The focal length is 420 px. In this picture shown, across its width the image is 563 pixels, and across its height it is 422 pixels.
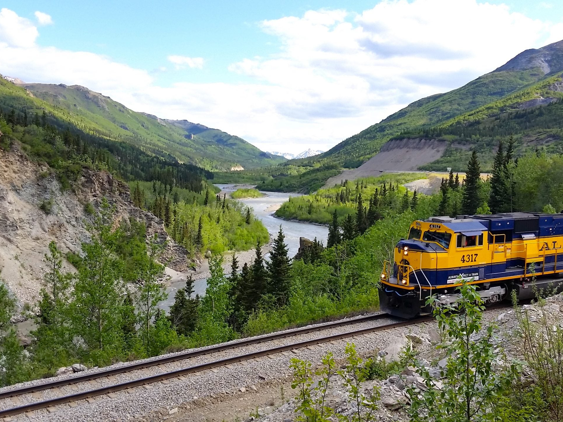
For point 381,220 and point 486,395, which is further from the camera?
point 381,220

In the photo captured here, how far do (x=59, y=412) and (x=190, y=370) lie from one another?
3447mm

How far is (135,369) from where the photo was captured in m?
13.1

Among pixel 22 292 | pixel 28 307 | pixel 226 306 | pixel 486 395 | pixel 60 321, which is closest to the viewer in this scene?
pixel 486 395

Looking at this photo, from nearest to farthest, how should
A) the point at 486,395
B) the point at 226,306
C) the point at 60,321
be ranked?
the point at 486,395 → the point at 60,321 → the point at 226,306

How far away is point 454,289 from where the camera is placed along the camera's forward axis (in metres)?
17.2

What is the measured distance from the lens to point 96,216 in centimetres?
2648

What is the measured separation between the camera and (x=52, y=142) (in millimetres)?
77113

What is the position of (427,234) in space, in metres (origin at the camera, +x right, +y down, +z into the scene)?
(6.35, 1.04, 17.83)

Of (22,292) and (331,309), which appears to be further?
(22,292)

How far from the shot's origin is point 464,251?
672 inches

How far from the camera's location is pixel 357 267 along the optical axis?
38.8m

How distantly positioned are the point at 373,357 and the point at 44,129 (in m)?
86.5

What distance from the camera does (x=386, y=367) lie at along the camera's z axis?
10.9 m

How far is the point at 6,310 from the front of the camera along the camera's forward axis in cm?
4288

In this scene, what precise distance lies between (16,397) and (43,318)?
28255mm

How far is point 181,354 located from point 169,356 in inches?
17.5

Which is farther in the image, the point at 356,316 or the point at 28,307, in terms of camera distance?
the point at 28,307

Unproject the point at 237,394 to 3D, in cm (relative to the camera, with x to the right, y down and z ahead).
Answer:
(-118, 501, 1147)

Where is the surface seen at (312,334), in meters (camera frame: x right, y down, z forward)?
(1.18, 4.64, 15.56)

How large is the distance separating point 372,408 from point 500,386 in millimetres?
1803

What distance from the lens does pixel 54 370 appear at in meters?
16.9

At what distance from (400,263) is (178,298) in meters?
29.2
